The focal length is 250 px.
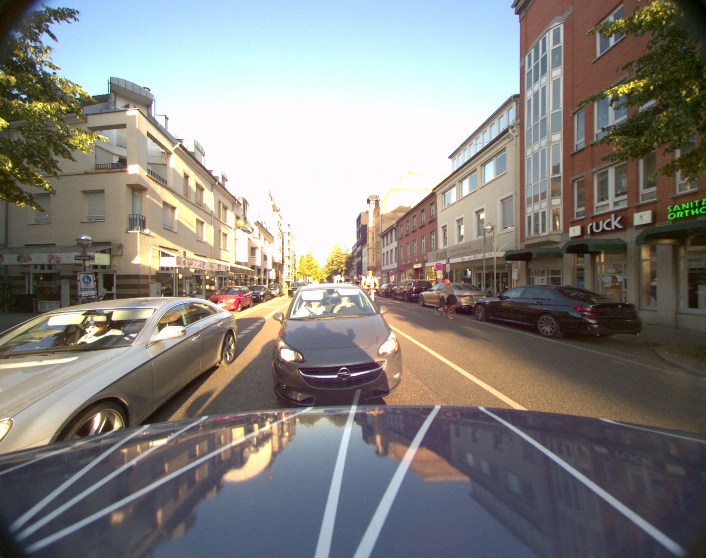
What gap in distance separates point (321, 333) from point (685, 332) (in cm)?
1093

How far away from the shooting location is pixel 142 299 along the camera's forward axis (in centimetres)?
1293

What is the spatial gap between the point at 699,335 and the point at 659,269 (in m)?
2.06

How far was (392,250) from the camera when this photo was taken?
38139 millimetres

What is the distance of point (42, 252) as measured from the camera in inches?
536

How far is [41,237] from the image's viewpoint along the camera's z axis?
527 inches

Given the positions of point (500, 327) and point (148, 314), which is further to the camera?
point (500, 327)

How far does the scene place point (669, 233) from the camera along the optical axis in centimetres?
664

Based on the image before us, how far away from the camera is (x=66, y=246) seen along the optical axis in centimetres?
1327

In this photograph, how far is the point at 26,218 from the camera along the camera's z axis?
392cm

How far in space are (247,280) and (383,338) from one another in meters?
32.4

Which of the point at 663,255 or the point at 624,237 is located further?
the point at 624,237

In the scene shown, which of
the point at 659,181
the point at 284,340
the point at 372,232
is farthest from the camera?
the point at 372,232

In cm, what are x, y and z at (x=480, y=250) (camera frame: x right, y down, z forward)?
(750, -184, 1478)

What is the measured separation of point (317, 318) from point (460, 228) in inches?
716

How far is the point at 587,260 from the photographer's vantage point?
9835 mm

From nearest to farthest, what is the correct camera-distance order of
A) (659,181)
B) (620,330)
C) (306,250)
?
1. (659,181)
2. (620,330)
3. (306,250)

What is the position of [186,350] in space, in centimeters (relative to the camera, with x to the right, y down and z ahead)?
(-228, 93, 338)

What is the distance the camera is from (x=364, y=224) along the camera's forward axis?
2516 inches

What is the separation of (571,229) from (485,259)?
3.72m

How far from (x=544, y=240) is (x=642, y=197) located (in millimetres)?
3332

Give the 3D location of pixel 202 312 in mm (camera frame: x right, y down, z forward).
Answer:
(-2614, 529, 4269)
